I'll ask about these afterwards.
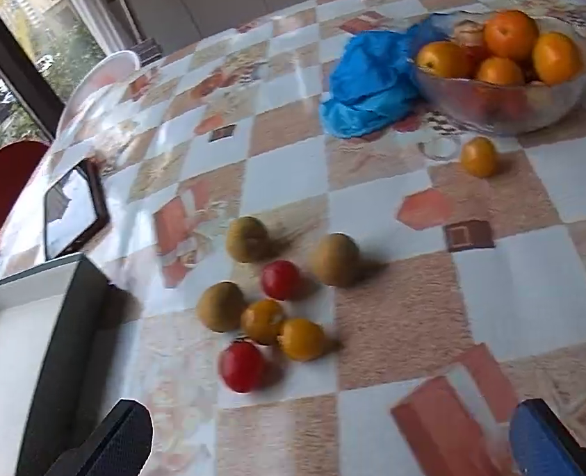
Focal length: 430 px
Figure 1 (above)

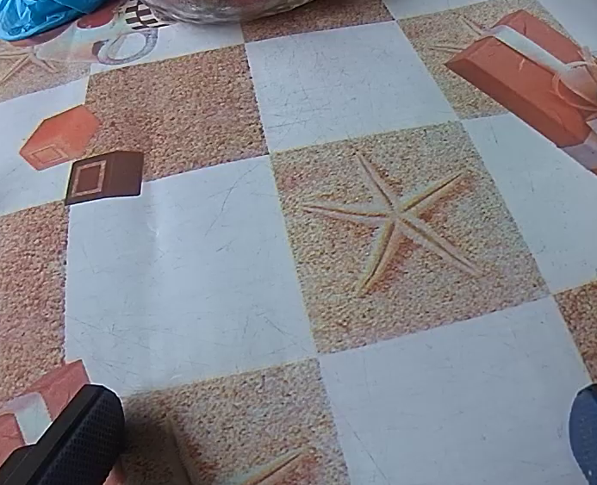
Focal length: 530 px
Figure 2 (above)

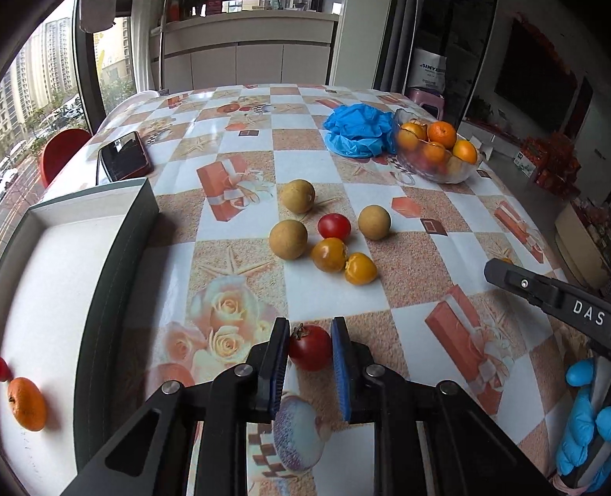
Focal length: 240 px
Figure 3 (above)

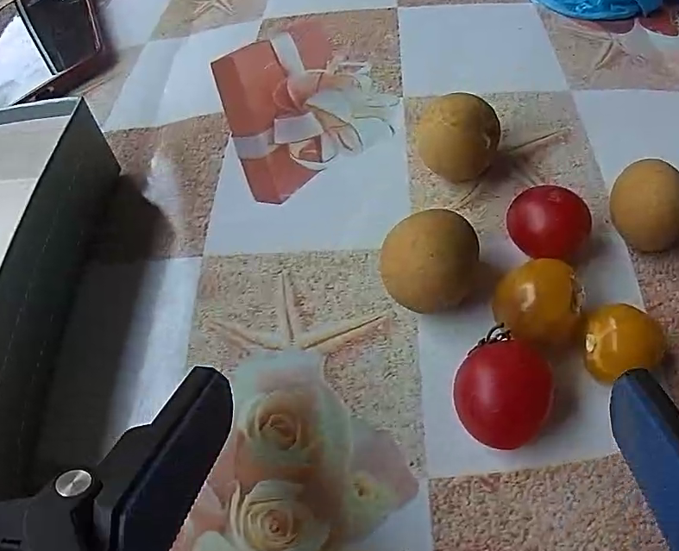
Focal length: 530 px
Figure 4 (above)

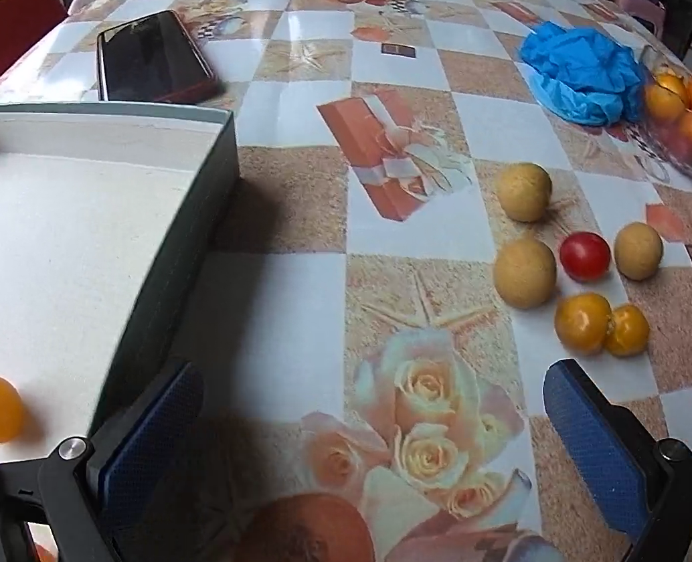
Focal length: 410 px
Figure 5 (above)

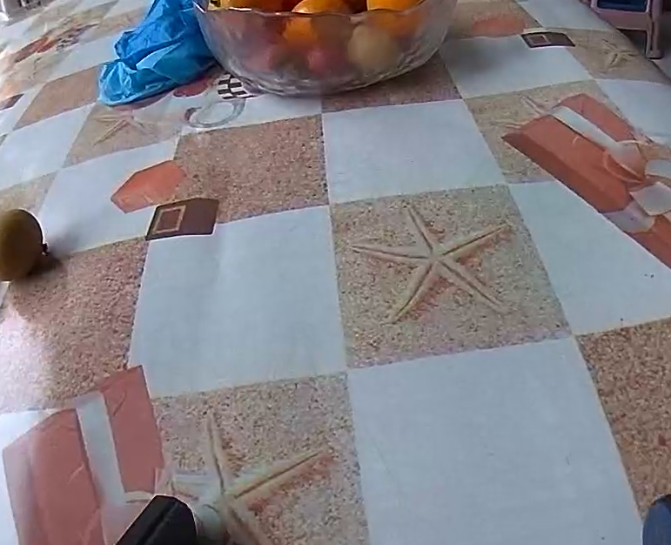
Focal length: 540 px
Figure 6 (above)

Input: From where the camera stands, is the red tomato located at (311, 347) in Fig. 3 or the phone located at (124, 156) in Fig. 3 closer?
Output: red tomato
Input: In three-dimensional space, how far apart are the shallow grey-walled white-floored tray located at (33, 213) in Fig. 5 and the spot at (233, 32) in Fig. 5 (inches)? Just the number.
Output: 8.2
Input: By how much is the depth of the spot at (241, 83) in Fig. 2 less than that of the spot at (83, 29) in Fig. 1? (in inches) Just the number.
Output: 52.8
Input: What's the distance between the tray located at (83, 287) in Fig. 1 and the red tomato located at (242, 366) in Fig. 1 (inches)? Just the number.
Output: 5.8
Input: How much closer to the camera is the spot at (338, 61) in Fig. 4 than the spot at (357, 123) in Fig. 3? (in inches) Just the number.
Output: 2.3
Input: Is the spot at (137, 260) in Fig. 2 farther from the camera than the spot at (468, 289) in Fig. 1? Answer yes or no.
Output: no
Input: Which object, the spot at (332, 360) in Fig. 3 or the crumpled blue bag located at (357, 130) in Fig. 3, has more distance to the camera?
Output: crumpled blue bag located at (357, 130) in Fig. 3
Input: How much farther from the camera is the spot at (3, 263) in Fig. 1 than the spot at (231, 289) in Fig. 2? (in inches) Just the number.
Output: 11.0
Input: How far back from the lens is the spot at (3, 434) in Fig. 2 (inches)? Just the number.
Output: 4.4
